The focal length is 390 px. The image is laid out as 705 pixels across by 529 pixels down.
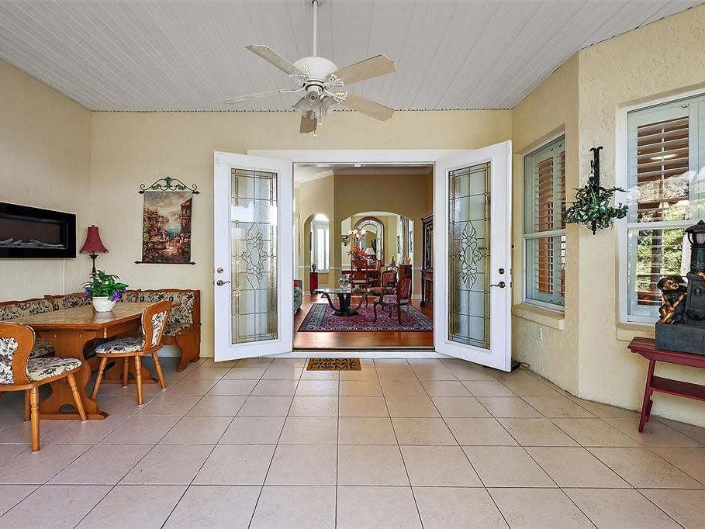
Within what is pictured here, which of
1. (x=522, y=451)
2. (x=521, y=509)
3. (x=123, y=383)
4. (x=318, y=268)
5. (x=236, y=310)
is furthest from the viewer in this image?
(x=318, y=268)

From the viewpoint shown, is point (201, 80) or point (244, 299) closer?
point (201, 80)

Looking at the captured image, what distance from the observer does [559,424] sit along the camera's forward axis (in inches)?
116

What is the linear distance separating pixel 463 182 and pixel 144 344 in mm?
3666

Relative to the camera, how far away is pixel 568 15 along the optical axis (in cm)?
291

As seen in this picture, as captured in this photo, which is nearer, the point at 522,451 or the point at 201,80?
the point at 522,451

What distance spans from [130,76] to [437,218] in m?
3.59

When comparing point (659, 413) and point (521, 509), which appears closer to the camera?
point (521, 509)

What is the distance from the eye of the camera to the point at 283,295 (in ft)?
15.2

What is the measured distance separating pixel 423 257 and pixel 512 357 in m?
5.70

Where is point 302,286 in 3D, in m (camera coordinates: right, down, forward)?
(-1.56, 0.69, 12.03)

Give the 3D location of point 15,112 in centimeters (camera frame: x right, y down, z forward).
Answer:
(-319, -143, 356)

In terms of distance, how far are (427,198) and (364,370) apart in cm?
730

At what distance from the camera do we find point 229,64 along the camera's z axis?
3533mm

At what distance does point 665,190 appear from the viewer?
3128mm

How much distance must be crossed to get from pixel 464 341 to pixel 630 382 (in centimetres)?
158

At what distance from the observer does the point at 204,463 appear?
2.33 meters

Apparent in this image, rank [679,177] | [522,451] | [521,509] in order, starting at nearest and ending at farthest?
[521,509] → [522,451] → [679,177]

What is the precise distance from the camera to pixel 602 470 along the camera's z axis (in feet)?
7.63

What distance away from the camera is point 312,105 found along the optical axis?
101 inches

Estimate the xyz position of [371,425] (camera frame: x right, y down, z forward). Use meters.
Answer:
(0.14, 1.19, 2.87)

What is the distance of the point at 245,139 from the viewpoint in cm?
469

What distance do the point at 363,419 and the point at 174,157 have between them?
3.74 meters
